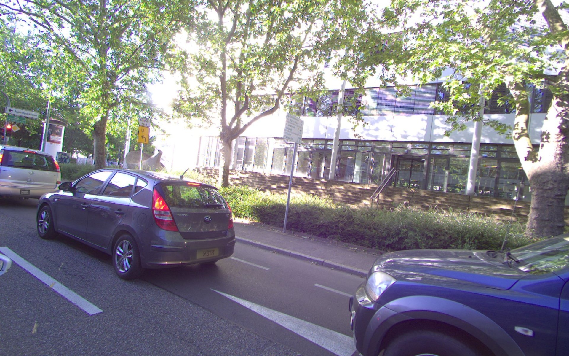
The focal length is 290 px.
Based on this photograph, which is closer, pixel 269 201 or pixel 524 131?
pixel 524 131

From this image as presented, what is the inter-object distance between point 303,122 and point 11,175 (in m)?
8.16

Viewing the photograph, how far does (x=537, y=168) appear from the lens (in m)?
6.85

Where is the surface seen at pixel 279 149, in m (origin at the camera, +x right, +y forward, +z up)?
(-0.54, 26.44, 3.12)

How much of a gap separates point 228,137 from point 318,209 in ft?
15.3

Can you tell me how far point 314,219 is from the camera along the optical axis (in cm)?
935

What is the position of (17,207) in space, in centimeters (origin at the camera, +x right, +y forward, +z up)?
(-743, 811, -58)

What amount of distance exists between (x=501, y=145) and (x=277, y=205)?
598 inches

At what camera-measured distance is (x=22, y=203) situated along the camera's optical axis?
8821 mm

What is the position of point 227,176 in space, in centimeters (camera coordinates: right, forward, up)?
(-236, 1189, 39)

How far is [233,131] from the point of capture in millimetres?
12949

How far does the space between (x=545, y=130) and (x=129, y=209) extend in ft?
29.1

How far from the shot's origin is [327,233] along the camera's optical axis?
876cm

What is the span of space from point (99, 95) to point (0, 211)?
9.44 meters

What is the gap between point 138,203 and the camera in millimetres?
4063

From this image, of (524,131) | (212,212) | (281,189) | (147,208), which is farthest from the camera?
(281,189)

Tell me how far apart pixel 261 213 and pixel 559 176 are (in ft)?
25.9

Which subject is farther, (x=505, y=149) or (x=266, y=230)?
(x=505, y=149)

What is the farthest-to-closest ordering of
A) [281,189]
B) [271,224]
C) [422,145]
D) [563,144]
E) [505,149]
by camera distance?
[422,145]
[505,149]
[281,189]
[271,224]
[563,144]

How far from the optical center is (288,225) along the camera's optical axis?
375 inches

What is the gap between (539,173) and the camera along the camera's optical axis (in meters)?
6.79

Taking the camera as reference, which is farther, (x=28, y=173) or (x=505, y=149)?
(x=505, y=149)

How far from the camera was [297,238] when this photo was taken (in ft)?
28.6
